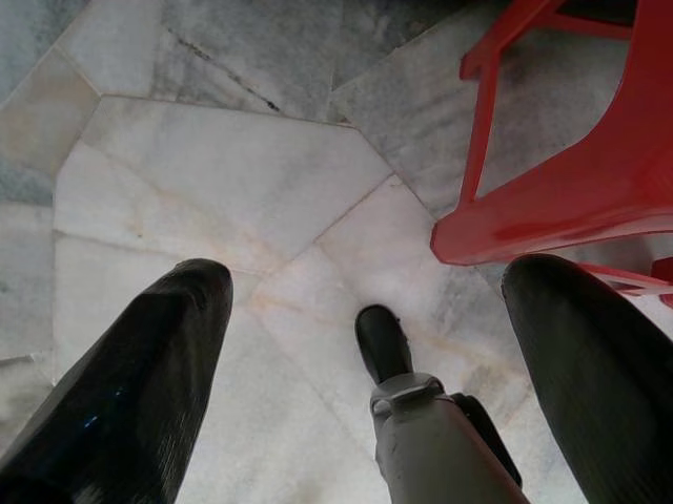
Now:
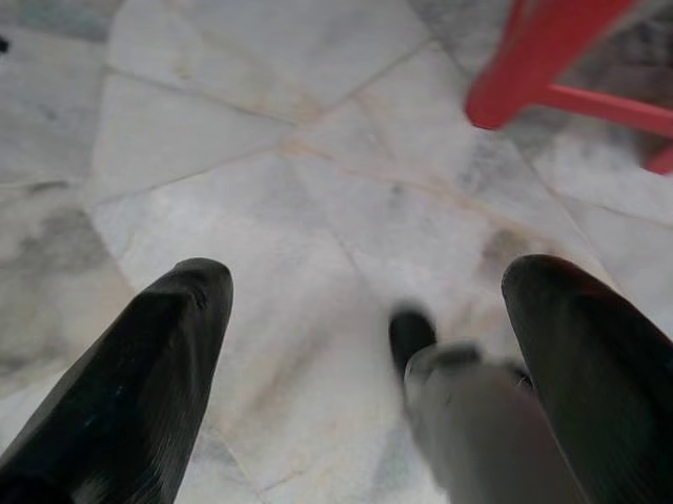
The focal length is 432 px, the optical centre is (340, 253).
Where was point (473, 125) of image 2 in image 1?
[441, 261]
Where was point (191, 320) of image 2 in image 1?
on the gripper
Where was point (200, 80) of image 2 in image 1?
[156, 238]
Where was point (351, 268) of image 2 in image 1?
[332, 420]
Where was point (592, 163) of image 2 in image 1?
hidden
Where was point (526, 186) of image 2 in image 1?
[499, 319]
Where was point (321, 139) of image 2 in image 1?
[288, 290]
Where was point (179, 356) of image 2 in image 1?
on the gripper
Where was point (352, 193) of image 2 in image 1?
[326, 344]
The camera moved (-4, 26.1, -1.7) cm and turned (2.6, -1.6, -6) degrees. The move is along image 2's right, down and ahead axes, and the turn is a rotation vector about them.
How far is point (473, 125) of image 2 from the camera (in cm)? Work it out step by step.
In image 1: (441, 261)
Lens distortion: small
With the camera's turn undone = (441, 261) rotated by (-2.6, 1.6, 6) degrees = (452, 292)
Shift in y = 292 - 125 = 167 px
Pixels from centre = 292 - 253 = 39 px
Depth = (focal length × move down - pixels from centre × move ahead) / shift = (432 × 26.1 - 39 × (-1.7)) / 167 = (11275.2 - (-66.3)) / 167 = 11341.5 / 167 = 67.9 cm
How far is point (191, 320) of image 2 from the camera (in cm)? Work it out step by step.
In image 1: it moves with the camera, so can't triangulate
Estimated depth ≈ 7.4 cm
